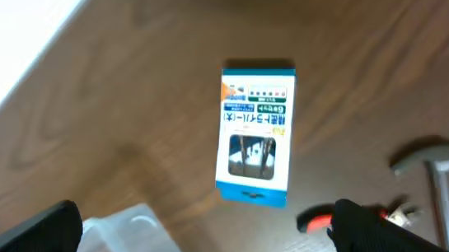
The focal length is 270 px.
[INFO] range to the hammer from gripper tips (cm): 24.5
